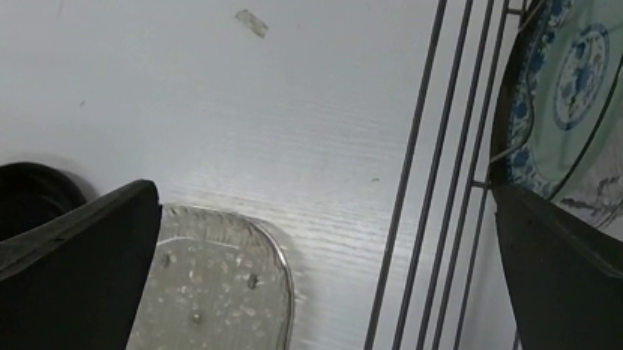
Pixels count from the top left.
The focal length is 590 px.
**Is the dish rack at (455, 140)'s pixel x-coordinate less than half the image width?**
No

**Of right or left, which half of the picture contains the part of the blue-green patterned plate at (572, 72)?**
Right

